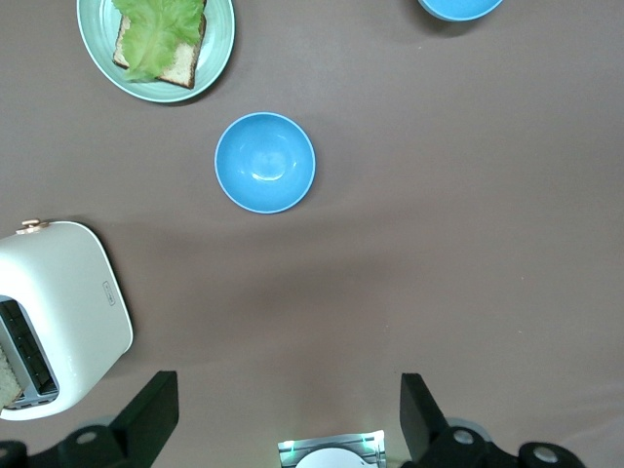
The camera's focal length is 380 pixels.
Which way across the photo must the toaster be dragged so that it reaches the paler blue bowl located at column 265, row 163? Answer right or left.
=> right
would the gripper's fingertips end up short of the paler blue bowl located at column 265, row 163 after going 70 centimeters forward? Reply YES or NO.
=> NO
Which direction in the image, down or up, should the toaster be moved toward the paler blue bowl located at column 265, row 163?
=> up
